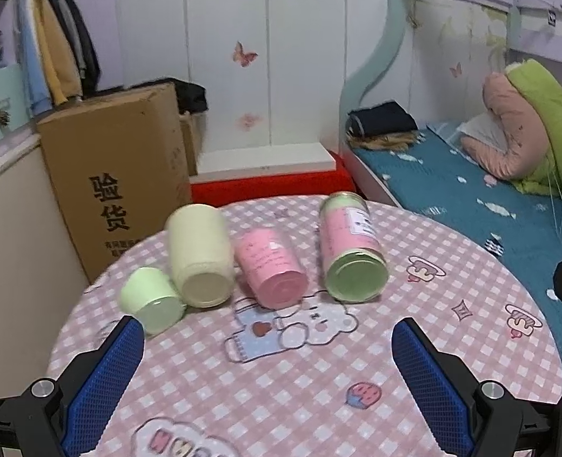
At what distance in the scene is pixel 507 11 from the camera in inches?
54.09

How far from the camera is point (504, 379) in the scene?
242 millimetres

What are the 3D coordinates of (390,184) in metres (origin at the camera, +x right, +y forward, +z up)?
(0.428, 1.242, 0.170)

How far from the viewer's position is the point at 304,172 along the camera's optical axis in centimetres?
150.0

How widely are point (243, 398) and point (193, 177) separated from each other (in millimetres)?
1286

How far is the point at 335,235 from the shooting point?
359mm

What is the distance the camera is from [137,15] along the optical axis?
4.150 ft

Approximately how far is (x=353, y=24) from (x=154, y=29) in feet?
3.278

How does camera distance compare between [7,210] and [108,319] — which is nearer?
[108,319]

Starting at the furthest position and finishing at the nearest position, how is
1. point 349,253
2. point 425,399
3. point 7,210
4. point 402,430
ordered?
1. point 7,210
2. point 349,253
3. point 402,430
4. point 425,399

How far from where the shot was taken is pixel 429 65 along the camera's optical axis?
1583 mm

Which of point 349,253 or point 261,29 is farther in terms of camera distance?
point 261,29

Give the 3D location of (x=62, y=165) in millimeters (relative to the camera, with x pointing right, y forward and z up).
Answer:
(-732, 928, 214)

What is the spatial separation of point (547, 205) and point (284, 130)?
4.458ft

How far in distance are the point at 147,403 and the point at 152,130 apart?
0.860 metres

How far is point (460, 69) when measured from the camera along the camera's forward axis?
62.93 inches

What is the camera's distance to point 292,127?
171.5cm

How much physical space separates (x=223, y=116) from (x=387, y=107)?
83.5 cm

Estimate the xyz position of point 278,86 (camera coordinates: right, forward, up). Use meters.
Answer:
(-0.008, 1.587, 0.724)

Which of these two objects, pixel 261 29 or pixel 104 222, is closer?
pixel 104 222

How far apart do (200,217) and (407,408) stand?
0.291 meters

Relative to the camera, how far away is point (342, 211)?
386 millimetres

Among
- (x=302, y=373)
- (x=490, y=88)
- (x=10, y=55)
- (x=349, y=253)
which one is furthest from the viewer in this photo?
(x=490, y=88)
